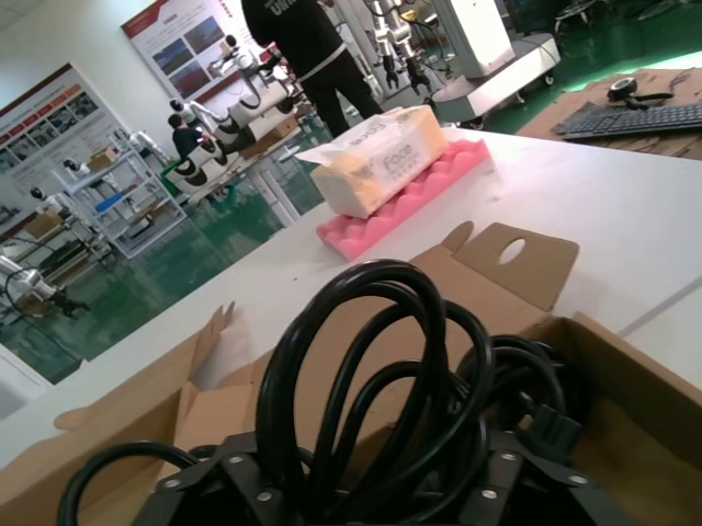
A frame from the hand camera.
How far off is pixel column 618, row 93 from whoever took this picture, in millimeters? roughly 1389 millimeters
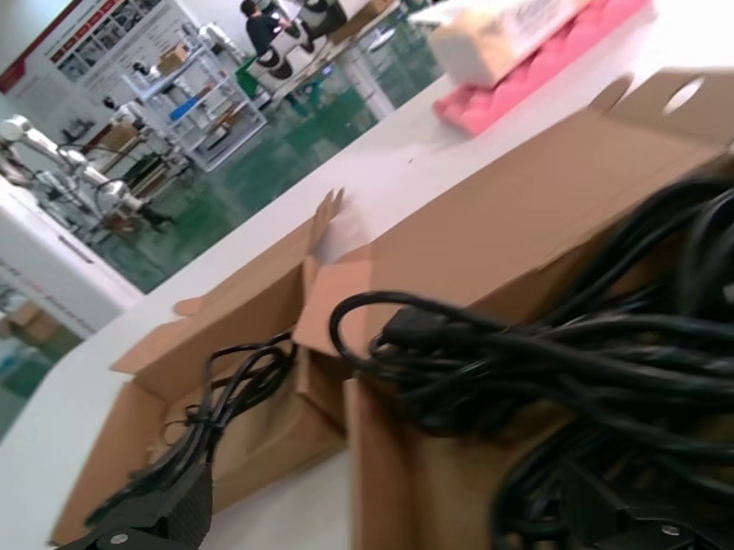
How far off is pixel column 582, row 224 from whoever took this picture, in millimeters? roughly 284 millimeters
